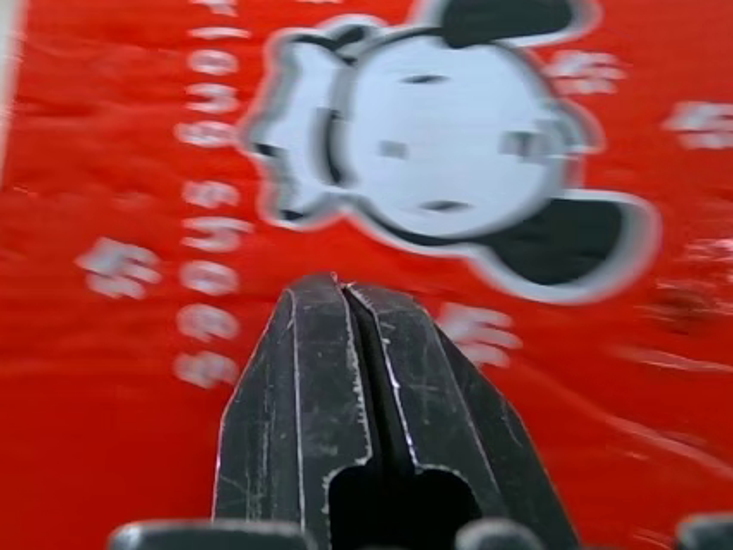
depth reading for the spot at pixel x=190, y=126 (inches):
4.7
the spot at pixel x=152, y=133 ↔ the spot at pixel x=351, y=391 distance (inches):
2.9
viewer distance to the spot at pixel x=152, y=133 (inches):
4.7
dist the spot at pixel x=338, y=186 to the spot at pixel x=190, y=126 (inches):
1.2
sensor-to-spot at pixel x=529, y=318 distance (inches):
4.3
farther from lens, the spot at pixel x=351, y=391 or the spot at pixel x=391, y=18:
spot at pixel x=391, y=18
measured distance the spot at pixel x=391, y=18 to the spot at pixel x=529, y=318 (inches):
2.5
